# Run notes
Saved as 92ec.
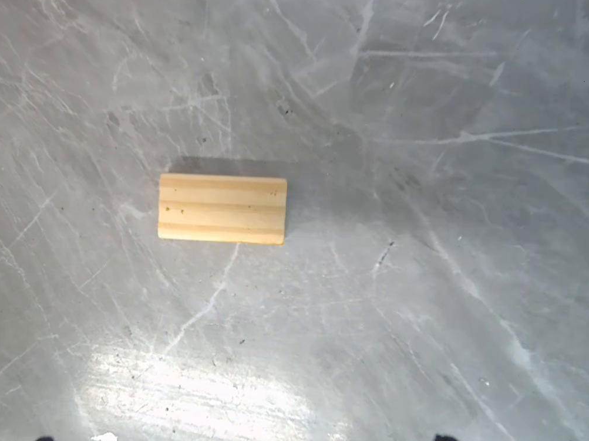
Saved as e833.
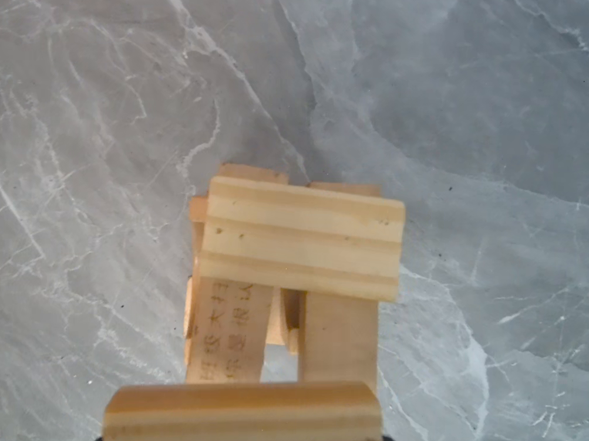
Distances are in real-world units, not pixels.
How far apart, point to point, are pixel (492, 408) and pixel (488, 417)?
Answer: 0.5 centimetres
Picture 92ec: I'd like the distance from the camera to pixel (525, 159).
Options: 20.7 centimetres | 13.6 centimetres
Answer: 20.7 centimetres
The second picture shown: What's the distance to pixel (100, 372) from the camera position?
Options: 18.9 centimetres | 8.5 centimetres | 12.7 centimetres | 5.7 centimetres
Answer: 18.9 centimetres
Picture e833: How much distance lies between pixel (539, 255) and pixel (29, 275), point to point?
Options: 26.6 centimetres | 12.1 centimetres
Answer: 26.6 centimetres
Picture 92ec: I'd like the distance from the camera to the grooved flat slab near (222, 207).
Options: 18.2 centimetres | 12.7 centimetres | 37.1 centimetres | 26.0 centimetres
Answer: 18.2 centimetres
